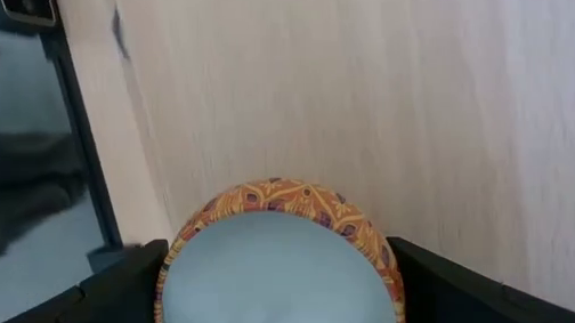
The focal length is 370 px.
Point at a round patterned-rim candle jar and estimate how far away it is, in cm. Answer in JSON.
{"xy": [280, 321], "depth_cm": 9.2}
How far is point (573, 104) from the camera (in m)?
0.207
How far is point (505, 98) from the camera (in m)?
0.217
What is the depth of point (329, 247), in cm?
8.5
